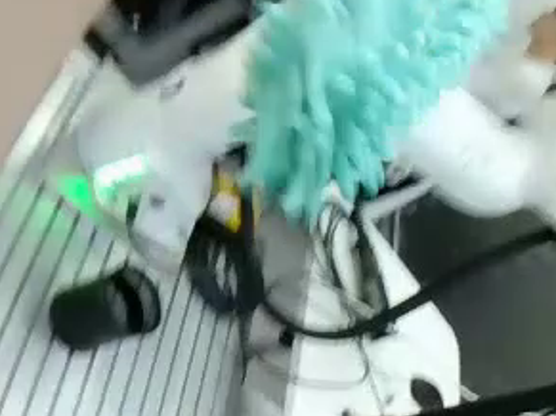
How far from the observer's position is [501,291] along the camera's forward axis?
266.5 centimetres

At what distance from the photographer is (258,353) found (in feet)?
3.452

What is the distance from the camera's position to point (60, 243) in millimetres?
792

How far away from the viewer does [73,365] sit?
0.741 m

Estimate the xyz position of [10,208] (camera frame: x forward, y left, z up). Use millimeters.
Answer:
(750, 306, 4)

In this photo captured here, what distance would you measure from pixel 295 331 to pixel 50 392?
0.507m

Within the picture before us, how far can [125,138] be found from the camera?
0.836 metres

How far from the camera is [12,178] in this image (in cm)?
77.1

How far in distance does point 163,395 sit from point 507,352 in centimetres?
198.9

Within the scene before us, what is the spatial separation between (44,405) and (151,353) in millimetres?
196

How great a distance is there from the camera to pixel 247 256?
1066 mm

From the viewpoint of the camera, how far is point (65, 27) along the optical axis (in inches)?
30.21

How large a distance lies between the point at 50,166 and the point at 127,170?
9.7 centimetres

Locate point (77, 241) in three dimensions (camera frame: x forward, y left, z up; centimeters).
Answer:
(81.6, 24.4, -3.7)

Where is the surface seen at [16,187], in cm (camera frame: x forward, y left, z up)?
(76.9, 30.6, 2.8)

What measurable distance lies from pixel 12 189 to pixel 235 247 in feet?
1.275

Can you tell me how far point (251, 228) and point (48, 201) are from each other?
36.2cm

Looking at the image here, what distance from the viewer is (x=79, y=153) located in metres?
0.862
